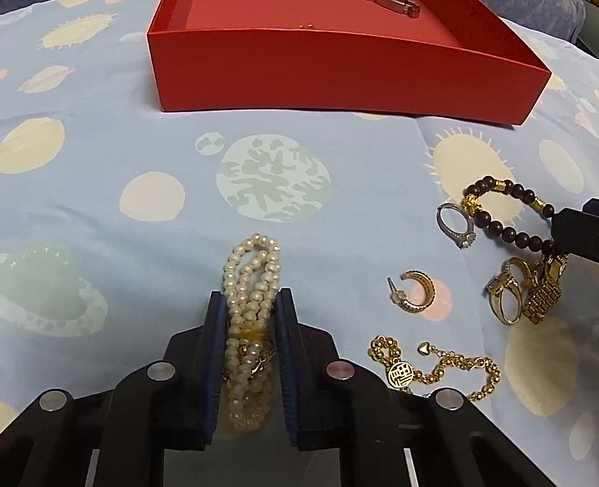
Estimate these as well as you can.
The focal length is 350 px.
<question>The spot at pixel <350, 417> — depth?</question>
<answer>I'd estimate 7 cm.</answer>
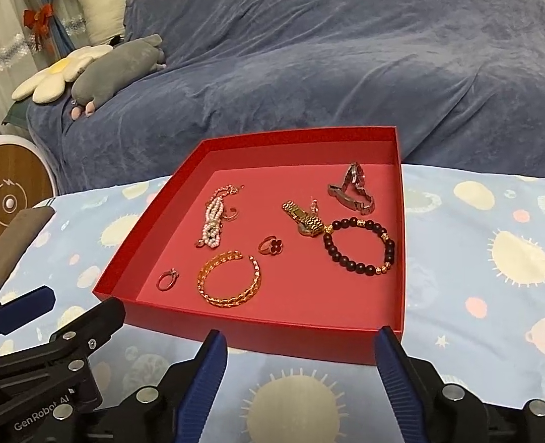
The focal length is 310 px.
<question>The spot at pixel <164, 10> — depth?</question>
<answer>I'd estimate 118 cm.</answer>
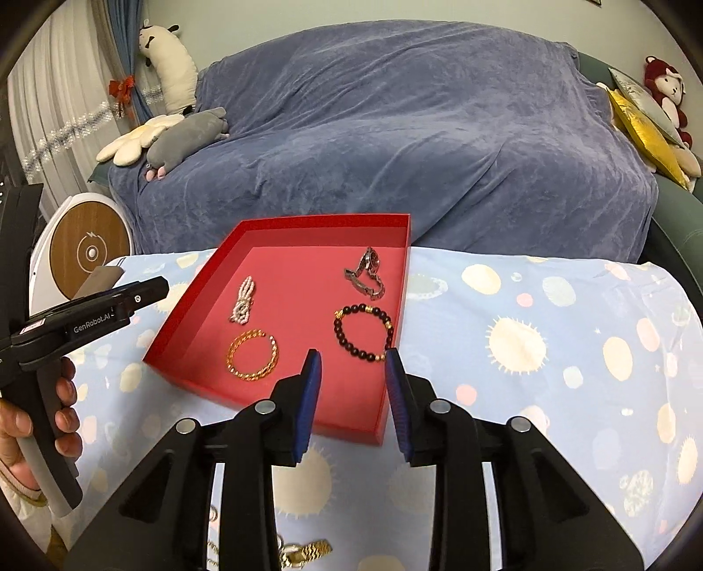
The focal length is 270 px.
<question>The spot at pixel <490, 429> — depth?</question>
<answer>I'd estimate 7 cm.</answer>
